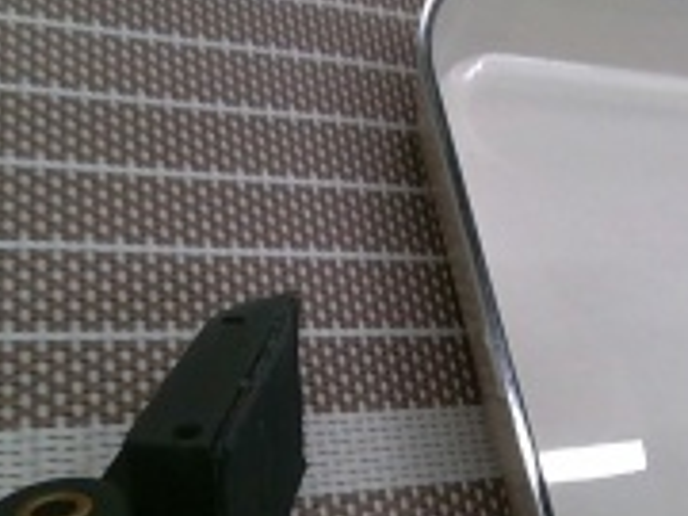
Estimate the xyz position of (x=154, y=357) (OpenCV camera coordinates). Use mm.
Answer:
(-25, 13, 114)

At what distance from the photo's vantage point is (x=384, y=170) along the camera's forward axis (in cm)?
14.1

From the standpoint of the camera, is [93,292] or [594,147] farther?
[594,147]

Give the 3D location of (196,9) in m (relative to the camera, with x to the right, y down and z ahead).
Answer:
(-0.024, -0.041, 0.144)

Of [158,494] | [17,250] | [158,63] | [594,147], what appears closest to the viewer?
[158,494]

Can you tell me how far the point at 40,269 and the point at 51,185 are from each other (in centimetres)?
1.3

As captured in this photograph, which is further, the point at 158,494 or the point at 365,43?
the point at 365,43

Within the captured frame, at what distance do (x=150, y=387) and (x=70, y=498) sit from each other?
0.05m

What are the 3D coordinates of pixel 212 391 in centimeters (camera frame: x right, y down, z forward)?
(-1.2, 1.2, 7.5)

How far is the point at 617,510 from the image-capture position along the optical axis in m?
0.12

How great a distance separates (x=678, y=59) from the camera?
179mm

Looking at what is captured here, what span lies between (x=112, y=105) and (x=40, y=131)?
0.038 feet

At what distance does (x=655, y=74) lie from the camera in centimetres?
17.8

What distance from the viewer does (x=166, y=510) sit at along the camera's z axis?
0.222ft

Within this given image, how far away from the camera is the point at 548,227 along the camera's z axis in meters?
0.15

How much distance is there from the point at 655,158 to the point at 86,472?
12.2 cm

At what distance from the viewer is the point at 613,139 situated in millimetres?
164

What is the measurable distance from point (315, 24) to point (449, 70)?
26mm

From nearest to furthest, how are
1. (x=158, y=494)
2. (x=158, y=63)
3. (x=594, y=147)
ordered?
(x=158, y=494), (x=158, y=63), (x=594, y=147)

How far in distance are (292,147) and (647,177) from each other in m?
0.07

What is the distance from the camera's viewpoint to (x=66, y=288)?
0.375 ft

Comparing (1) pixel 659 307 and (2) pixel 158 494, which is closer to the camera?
(2) pixel 158 494

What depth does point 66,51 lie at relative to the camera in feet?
0.43
